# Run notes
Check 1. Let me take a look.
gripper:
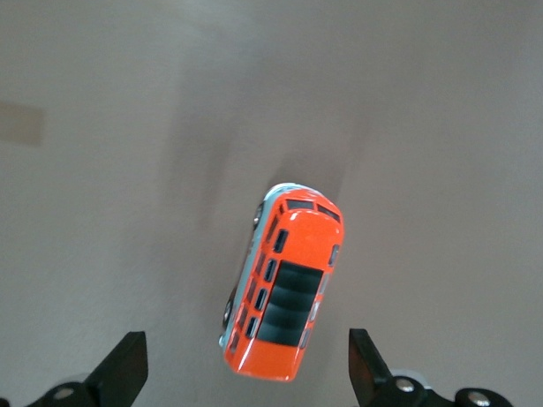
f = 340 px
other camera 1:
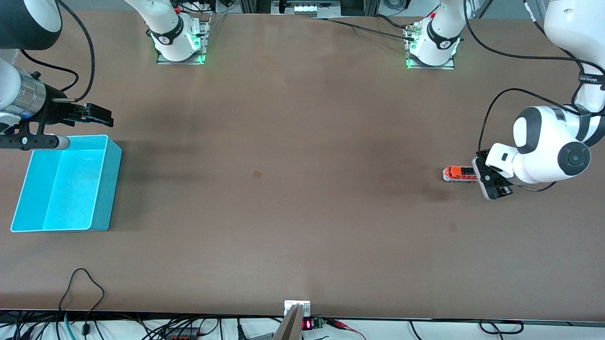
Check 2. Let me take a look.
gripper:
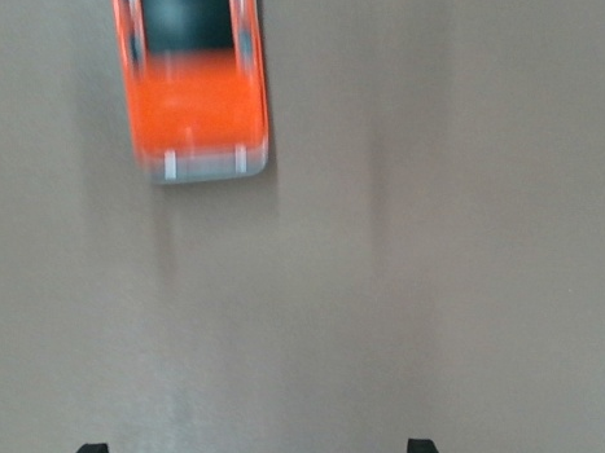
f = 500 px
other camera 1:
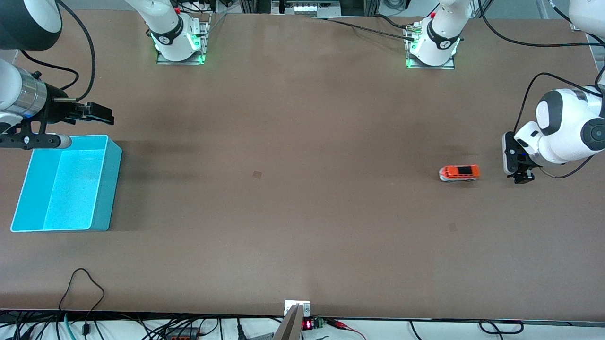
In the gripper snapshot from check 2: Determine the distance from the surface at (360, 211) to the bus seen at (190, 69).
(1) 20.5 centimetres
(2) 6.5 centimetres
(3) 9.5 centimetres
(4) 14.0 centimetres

(3)

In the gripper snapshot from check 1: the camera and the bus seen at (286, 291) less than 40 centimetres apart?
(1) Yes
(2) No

(1)

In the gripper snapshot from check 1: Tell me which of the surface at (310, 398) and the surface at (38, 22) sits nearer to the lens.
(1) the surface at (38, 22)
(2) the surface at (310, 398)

(1)

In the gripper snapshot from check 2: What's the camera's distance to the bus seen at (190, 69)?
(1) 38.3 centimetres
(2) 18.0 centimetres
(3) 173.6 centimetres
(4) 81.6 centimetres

(2)

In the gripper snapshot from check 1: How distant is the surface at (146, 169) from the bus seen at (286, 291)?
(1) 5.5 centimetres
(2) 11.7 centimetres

(2)

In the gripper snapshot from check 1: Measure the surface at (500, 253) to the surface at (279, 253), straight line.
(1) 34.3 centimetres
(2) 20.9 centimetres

(2)

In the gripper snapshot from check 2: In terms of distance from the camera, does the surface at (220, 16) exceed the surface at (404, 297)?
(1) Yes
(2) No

(2)

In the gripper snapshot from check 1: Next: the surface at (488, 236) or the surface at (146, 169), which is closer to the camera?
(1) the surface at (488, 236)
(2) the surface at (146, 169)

(2)

